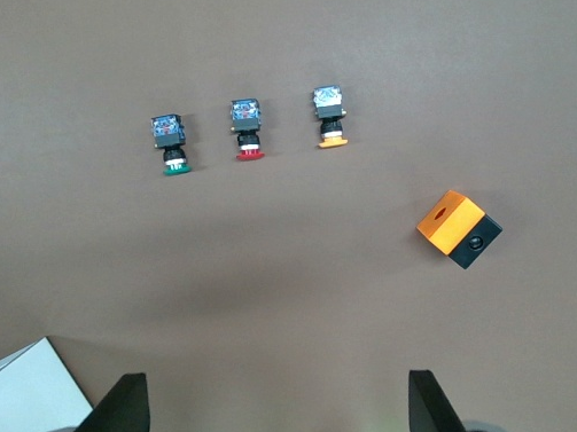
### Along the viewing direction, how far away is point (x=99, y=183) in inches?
25.4 inches

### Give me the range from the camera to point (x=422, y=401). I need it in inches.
5.0 inches

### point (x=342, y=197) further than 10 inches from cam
Yes

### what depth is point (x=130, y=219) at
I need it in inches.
25.7 inches

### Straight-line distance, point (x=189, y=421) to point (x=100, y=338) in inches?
7.6 inches

